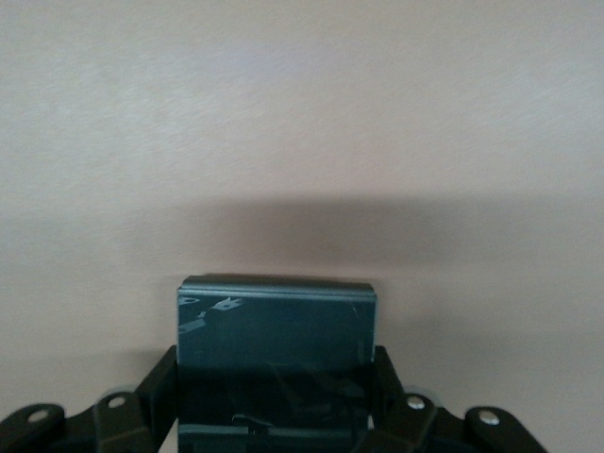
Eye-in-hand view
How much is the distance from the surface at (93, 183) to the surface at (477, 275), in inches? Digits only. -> 6.4
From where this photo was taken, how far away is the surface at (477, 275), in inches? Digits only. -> 6.2
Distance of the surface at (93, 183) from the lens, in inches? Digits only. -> 5.6
